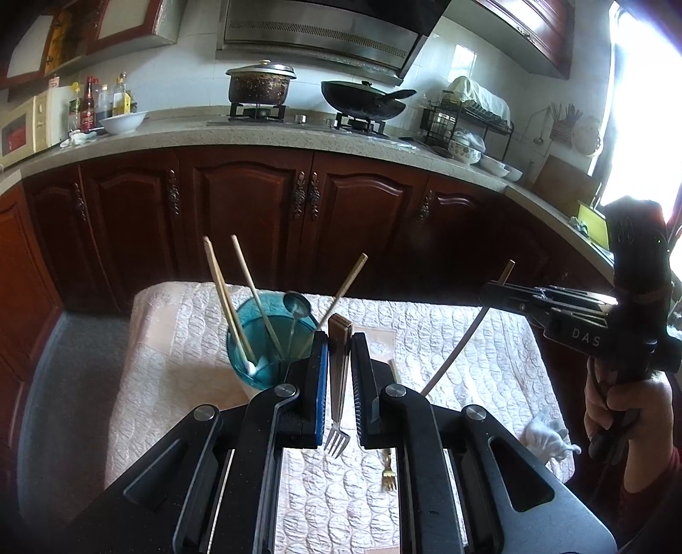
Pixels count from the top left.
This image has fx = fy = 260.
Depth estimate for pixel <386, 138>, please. About 81.2 cm.
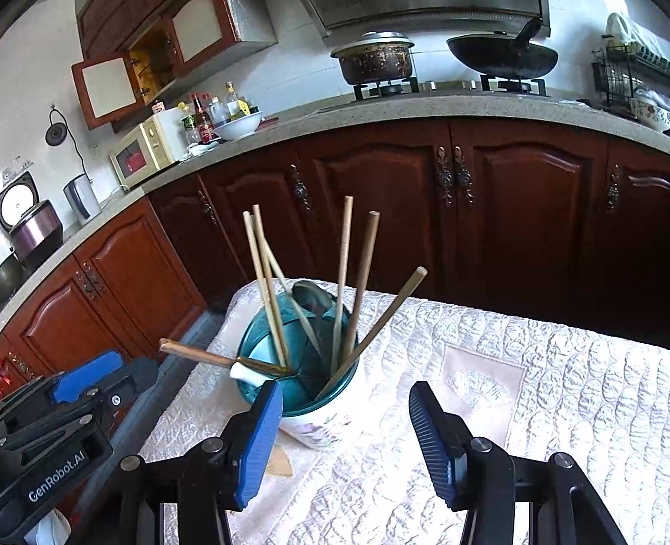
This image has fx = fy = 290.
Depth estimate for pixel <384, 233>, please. About 80.9 cm.
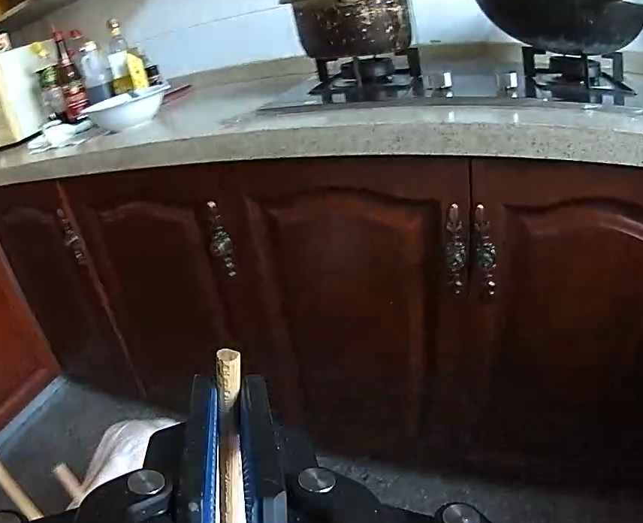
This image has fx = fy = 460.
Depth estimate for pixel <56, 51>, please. About 102.6 cm.
